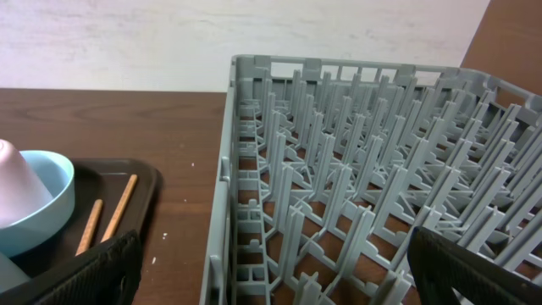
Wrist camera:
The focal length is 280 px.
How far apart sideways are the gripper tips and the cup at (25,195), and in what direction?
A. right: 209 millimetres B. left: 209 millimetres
B.

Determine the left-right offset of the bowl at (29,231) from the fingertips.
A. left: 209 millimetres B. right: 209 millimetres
A.

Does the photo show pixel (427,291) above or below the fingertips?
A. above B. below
B.

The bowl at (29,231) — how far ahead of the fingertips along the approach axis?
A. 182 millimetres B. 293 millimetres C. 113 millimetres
C.

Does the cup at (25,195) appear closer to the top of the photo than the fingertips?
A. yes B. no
A.

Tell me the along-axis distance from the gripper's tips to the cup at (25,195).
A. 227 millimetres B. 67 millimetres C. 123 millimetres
C.

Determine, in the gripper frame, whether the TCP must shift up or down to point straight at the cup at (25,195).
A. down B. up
A.

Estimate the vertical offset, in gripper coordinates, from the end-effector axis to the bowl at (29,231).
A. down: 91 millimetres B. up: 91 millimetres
A.

